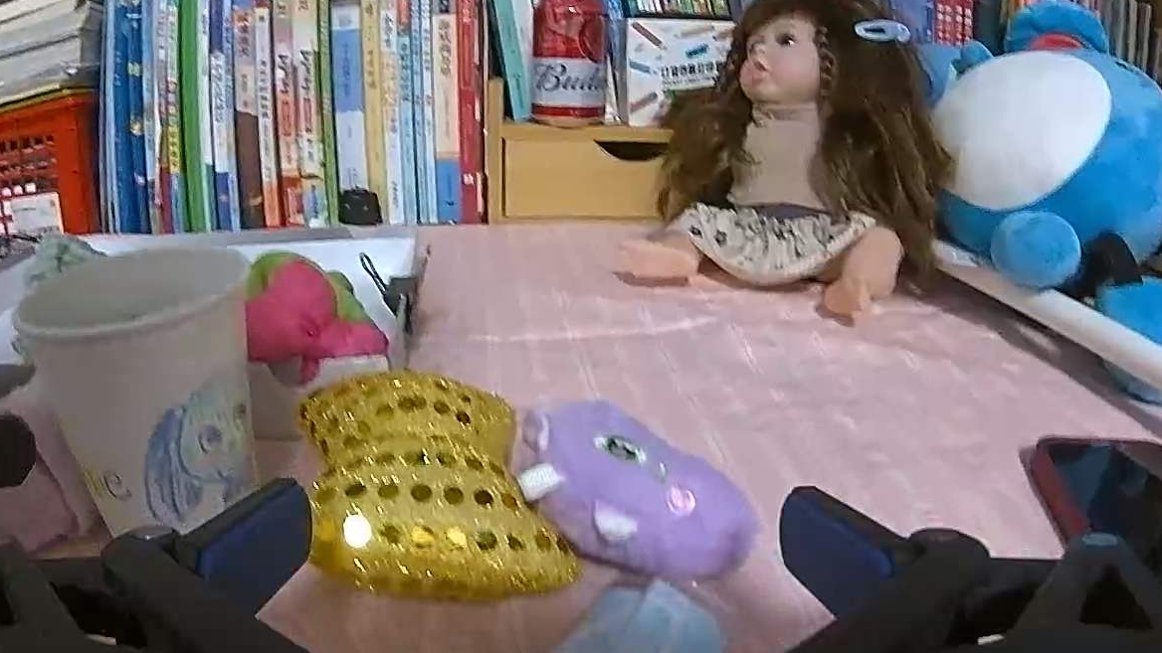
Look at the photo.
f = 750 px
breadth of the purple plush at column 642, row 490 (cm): 4
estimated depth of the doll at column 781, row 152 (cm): 49
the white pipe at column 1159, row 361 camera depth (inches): 11
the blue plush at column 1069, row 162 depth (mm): 339
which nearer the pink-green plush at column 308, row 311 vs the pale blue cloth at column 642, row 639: pale blue cloth
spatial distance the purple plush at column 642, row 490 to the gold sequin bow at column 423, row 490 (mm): 60
